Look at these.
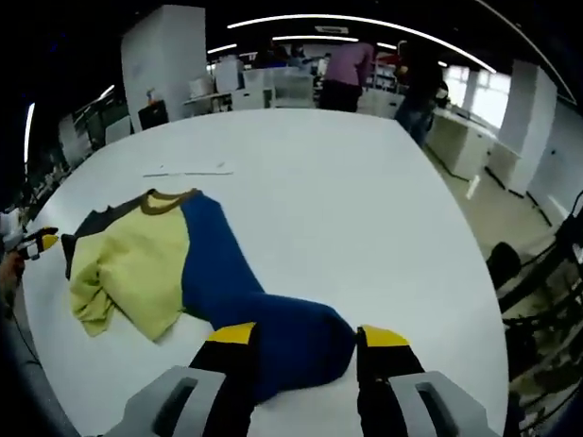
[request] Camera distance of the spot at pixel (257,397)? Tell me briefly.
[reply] 111 mm or so.
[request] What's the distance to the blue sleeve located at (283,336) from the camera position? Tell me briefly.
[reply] Looks like 131 mm.
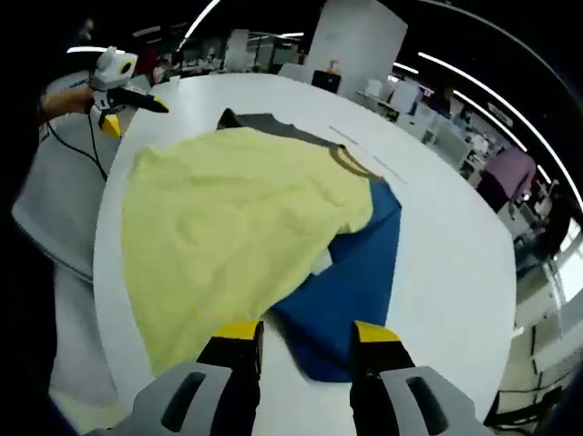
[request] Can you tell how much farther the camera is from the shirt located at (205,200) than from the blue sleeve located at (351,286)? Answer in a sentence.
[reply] That's about 38 mm.
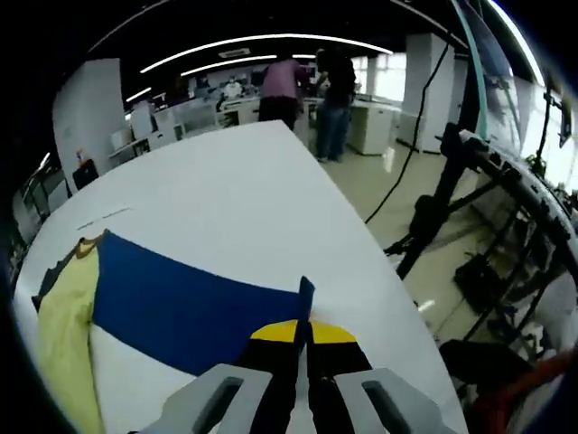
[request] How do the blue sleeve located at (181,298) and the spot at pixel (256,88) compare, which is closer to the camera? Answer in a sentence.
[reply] That's the blue sleeve located at (181,298).
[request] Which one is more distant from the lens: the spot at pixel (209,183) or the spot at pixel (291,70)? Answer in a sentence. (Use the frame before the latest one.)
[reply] It would be the spot at pixel (291,70).
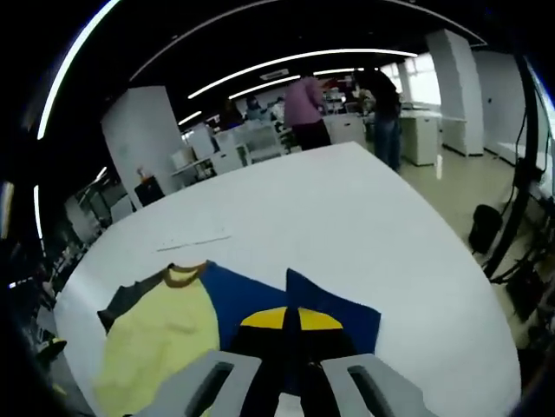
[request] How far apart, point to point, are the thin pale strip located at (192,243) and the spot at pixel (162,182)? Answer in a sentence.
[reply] It's about 2566 mm.
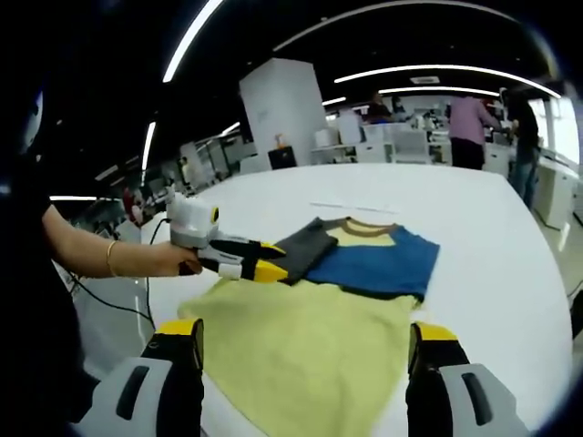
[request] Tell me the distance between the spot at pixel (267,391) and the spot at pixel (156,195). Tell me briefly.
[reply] Straight line: 5597 mm.
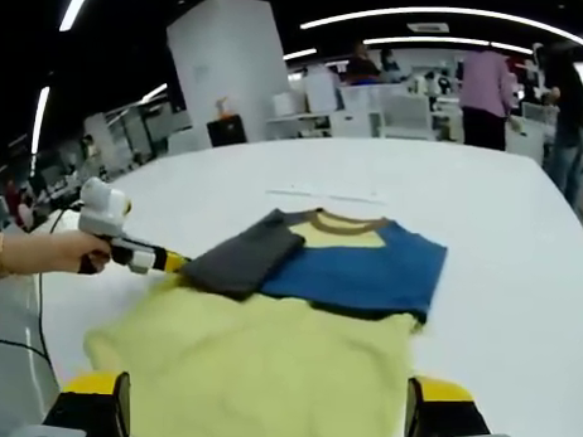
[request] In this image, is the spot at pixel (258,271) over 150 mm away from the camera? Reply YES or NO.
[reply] YES
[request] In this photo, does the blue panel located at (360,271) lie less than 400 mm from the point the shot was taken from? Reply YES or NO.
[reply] YES
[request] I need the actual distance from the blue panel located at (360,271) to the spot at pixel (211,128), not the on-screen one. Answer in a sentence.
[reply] It's about 2907 mm.
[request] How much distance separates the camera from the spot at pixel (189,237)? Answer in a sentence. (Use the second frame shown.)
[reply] The depth is 180 mm.
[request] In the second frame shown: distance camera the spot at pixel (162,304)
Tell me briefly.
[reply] Approximately 130 mm.
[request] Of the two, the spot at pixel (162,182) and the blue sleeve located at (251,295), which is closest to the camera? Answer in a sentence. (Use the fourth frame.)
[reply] It looks like the blue sleeve located at (251,295) is nearer.
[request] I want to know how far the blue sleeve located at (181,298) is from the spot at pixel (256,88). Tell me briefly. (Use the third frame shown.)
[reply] 5998 mm or so.
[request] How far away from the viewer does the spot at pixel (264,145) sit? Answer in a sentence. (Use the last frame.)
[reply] The spot at pixel (264,145) sits about 1238 mm away.
